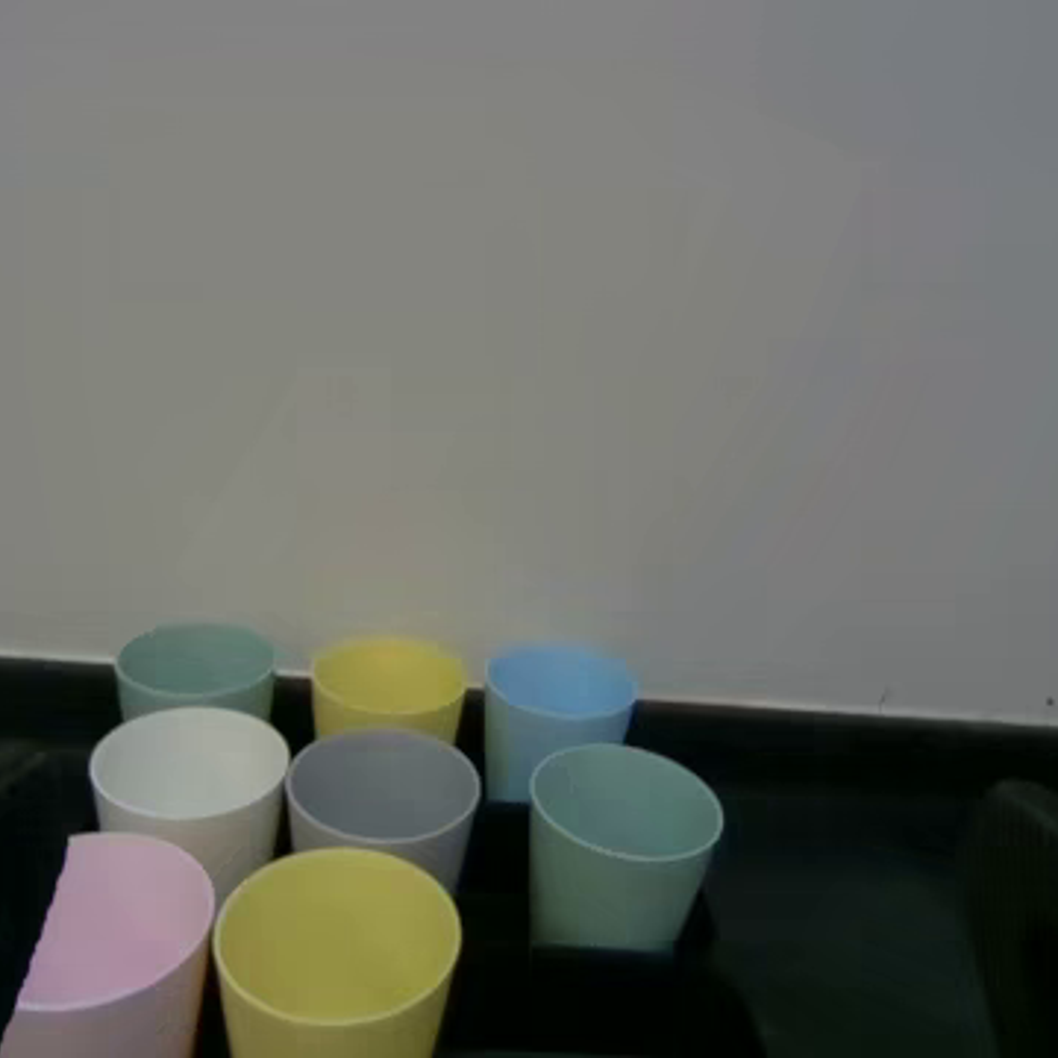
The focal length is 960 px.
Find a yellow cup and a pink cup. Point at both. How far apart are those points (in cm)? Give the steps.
Yellow cup: at (339, 924), depth: about 32.3 cm
Pink cup: at (121, 953), depth: about 32.1 cm
Difference in the image plane: about 7.4 cm
Depth difference = 32.3 - 32.1 = 0.2 cm
Total distance = sqrt(difference in the image plane^2 + depth difference^2) = sqrt(7.4^2 + 0.2^2) = 7.4 cm
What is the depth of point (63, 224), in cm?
46.1
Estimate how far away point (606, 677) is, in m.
0.483
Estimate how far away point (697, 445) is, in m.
0.489
